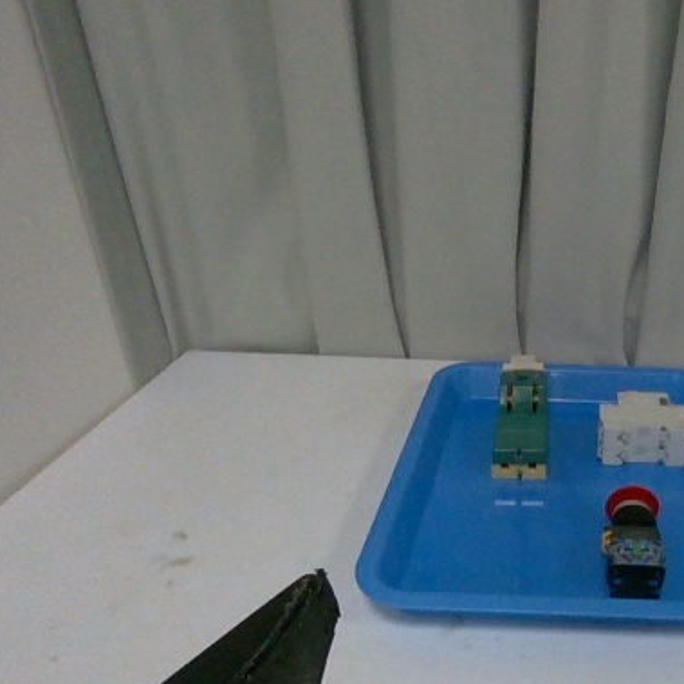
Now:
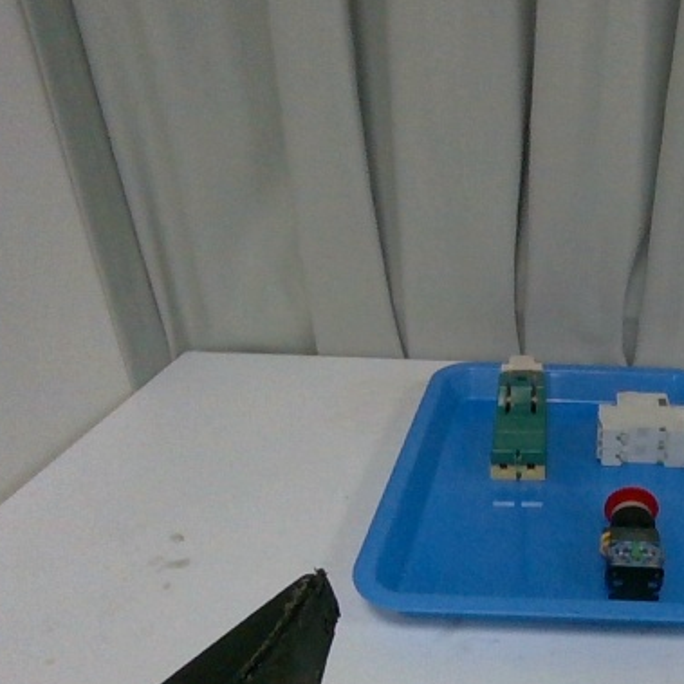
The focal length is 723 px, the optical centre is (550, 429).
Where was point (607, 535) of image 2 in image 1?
[608, 533]
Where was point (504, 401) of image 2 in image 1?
[505, 400]
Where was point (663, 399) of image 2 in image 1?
[664, 399]
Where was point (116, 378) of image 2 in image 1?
[118, 376]
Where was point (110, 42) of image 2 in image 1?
[114, 42]
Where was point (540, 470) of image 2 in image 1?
[541, 469]
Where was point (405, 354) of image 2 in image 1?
[406, 354]
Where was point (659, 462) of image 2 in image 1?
[660, 462]
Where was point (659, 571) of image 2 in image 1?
[660, 569]
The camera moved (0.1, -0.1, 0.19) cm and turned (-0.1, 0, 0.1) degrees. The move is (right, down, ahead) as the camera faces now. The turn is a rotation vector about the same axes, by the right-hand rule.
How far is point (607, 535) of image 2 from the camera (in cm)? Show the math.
In image 1: (608, 533)
Lens distortion: small
With the camera's turn undone = (608, 533) rotated by (0.1, 0, -0.1) degrees = (608, 532)
Parallax in y = 532 - 535 = -3 px, too small to triangulate
Depth by eye ≈ 47.2 cm
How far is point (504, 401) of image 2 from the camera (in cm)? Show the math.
In image 1: (505, 400)
Lens distortion: small
With the camera's turn undone = (505, 400) rotated by (0.1, 0, -0.1) degrees = (505, 399)
Parallax in y = 399 - 401 = -2 px, too small to triangulate
Depth by eye ≈ 61.4 cm
